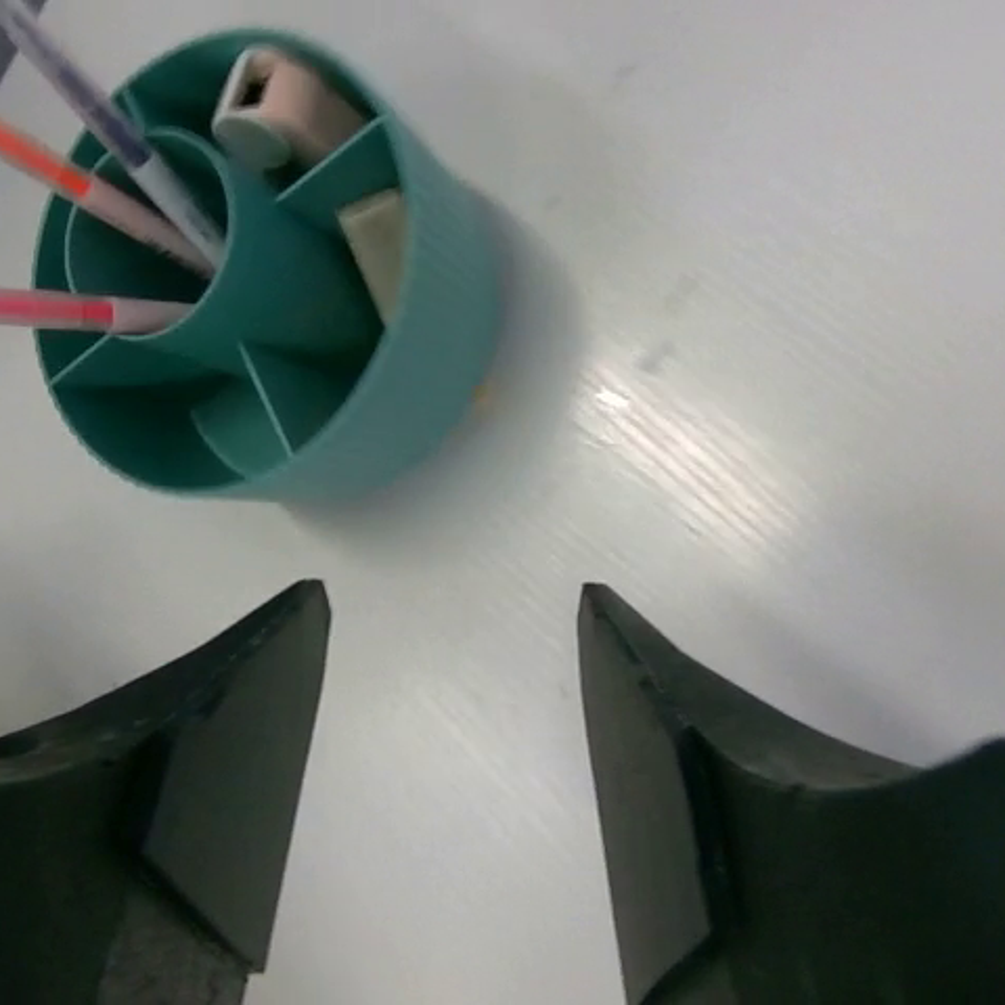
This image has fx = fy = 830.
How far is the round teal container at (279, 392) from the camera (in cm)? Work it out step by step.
True span ≈ 14.6 cm
Edges: (104, 461), (404, 125)
Span in the image = √((404 − 104)² + (461 − 125)²) = 450 px
Distance from the camera = focal length × true span / span in the image = 830 × 14.6 / 450 = 26.9 cm
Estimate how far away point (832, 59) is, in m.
0.283
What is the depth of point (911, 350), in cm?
26.9
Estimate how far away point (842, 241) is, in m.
0.278
